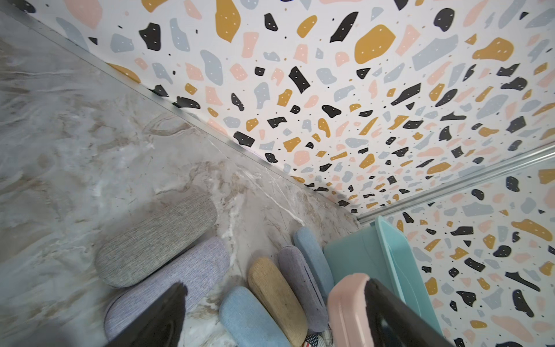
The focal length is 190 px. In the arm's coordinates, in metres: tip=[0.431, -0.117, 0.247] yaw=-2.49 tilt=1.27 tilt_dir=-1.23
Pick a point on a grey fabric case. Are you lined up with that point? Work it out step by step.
Grey fabric case: at (293, 266)
Where the gripper would land, going straight down: (137, 323)
Offset right in the image ≈ 0.226 m
Offset up in the image ≈ 0.094 m
Image right, in the arm's axes = (cos(yaw), sin(yaw)) = (cos(-2.49), sin(-2.49)) = (-0.795, -0.606)
Image up, in the arm's axes = (-sin(yaw), cos(yaw)) = (0.606, -0.795)
Move = offset right * image right + offset up * image up = 0.226 * (-0.795, -0.606) + 0.094 * (0.606, -0.795) = (-0.123, -0.212) m
Target = tip + move = (0.431, -0.117) + (-0.123, -0.212) = (0.308, -0.329) m
Distance to move = sqrt((-0.123)^2 + (-0.212)^2) = 0.245 m
Lined up (within 0.02 m)? 0.245 >= 0.02, so no
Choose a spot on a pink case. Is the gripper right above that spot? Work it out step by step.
Pink case: at (349, 324)
Where the gripper would land, going straight down: (137, 323)
Offset right in the image ≈ 0.124 m
Offset up in the image ≈ -0.005 m
Image right, in the arm's axes = (cos(yaw), sin(yaw)) = (cos(-2.49), sin(-2.49)) = (-0.795, -0.606)
Image up, in the arm's axes = (-sin(yaw), cos(yaw)) = (0.606, -0.795)
Move = offset right * image right + offset up * image up = 0.124 * (-0.795, -0.606) + (-0.005) * (0.606, -0.795) = (-0.102, -0.071) m
Target = tip + move = (0.431, -0.117) + (-0.102, -0.071) = (0.329, -0.188) m
Distance to move = sqrt((-0.102)^2 + (-0.071)^2) = 0.124 m
Lined up (within 0.02 m)? 0.124 >= 0.02, so no
